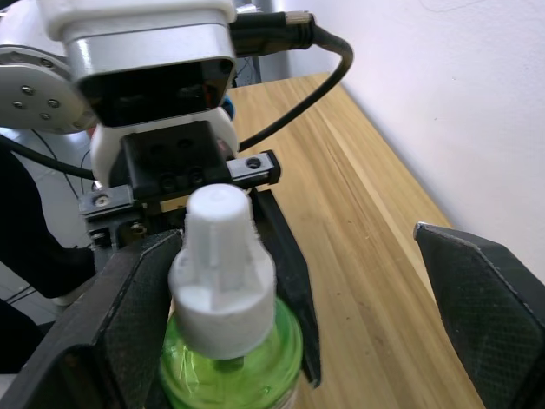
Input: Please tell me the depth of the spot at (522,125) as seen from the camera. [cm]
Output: 23.4cm.
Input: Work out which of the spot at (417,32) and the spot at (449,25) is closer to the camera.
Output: The spot at (449,25).
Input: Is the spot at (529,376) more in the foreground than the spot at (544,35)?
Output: Yep.
